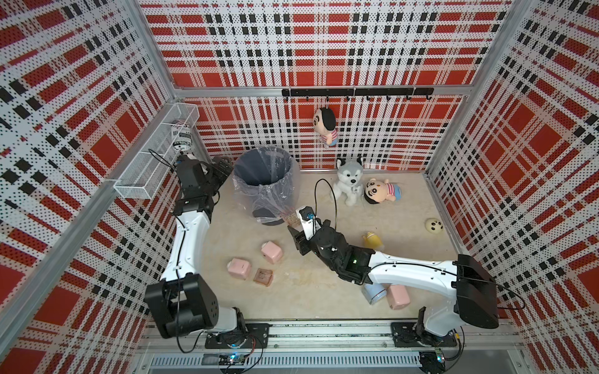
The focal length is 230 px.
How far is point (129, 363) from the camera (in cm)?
70.4
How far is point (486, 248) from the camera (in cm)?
89.1
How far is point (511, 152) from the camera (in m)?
0.766
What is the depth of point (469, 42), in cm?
80.1
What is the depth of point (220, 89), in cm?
90.9
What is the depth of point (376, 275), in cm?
52.4
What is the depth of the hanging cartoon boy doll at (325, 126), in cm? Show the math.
Actual size ~ 15.6 cm
Edge pixels: (322, 107), (328, 145)
Size in the image = sqrt((328 - 322)**2 + (145 - 107)**2) = 38 px
Depth = focal length * actual size / size in the image = 230 * 15.6 / 38 = 94.4 cm
